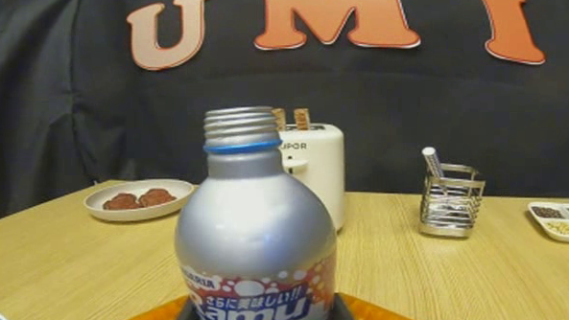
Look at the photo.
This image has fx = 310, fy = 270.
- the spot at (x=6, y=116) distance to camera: 24.6 in
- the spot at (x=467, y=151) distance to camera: 24.9 in
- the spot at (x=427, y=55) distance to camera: 24.0 in
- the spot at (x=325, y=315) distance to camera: 4.9 in
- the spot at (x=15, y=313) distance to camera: 7.6 in
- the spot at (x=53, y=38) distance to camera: 28.1 in
